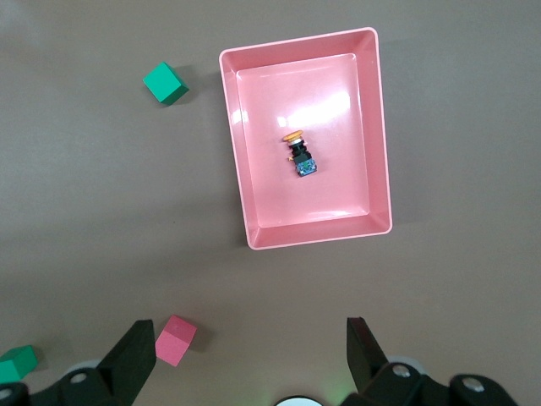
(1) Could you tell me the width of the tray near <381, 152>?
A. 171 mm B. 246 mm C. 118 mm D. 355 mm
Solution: B. 246 mm
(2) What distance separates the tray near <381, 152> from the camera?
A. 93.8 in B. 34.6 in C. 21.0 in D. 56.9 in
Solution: C. 21.0 in
